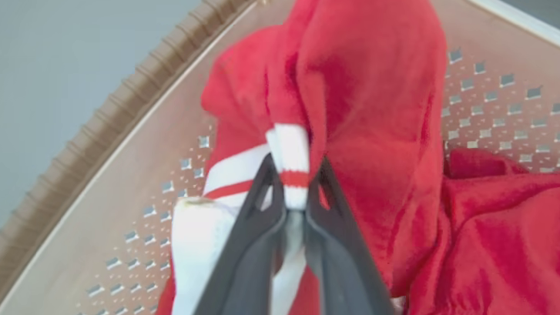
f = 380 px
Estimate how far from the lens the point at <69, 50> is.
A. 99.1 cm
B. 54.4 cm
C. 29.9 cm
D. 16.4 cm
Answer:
C
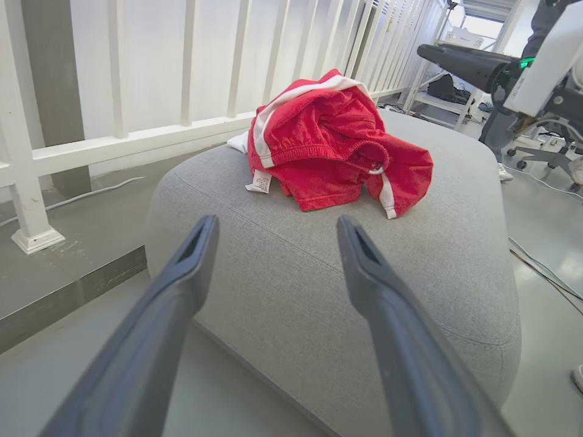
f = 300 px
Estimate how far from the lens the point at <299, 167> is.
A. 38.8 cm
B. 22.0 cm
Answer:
A
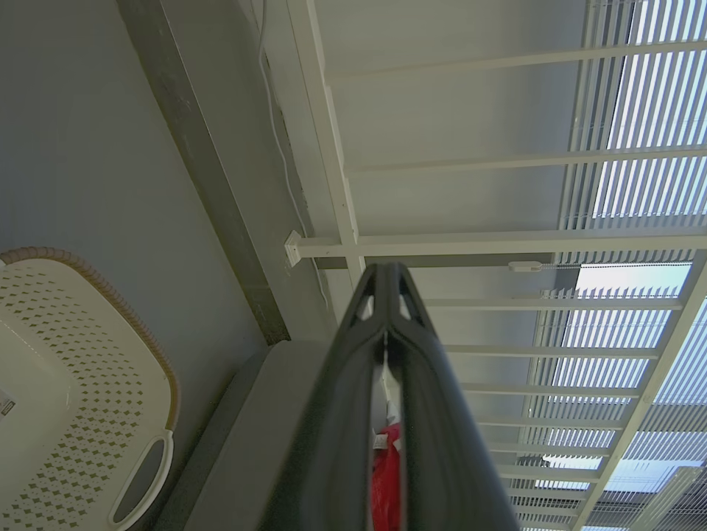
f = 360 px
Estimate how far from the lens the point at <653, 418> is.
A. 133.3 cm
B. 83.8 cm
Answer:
A
